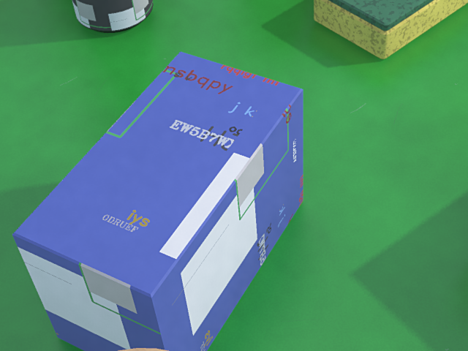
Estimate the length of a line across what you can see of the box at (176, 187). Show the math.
Actual span: about 14.8 cm
Endpoints: (75, 346), (250, 73)
Span in pixels = sqrt((250 - 75)^2 + (346 - 73)^2) = 324 px
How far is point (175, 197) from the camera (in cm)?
31.2
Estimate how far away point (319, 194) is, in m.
0.412
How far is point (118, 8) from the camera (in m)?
0.502
